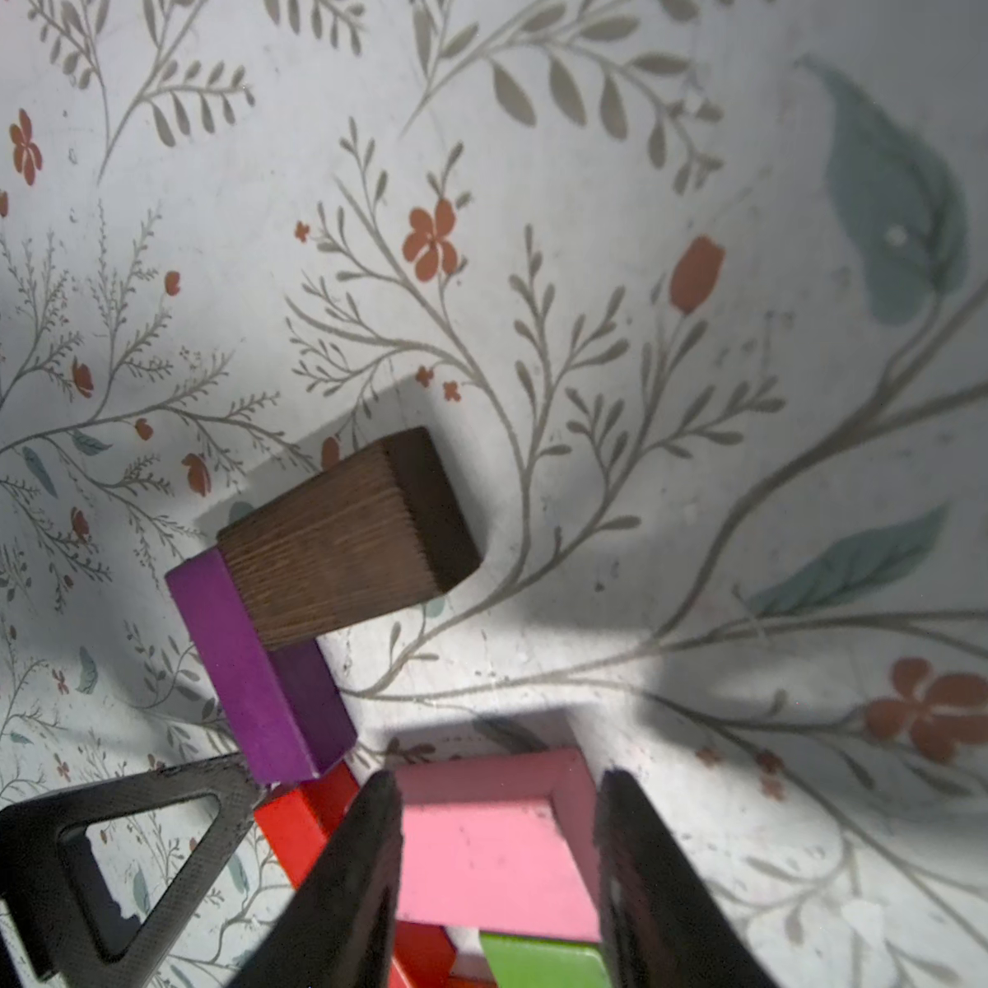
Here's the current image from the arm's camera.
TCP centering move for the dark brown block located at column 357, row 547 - 1.1in to the left and 1.2in up
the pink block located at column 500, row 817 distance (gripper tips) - 0.4in
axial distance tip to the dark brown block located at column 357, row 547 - 1.0in
